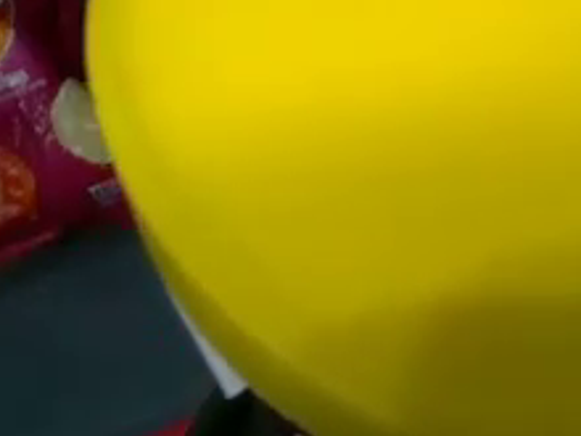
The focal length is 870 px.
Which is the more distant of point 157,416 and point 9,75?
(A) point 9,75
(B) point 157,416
A
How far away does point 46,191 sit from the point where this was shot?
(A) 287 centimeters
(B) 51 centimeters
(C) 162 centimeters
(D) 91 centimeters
B
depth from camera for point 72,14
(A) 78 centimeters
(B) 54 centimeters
B
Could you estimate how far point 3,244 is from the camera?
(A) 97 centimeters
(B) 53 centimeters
B
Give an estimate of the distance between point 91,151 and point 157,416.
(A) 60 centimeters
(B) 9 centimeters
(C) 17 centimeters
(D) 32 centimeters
C
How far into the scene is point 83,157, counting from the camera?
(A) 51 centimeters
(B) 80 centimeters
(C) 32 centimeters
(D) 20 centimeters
A
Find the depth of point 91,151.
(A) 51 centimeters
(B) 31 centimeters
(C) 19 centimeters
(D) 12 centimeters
A
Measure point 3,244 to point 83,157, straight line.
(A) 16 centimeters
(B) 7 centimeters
B
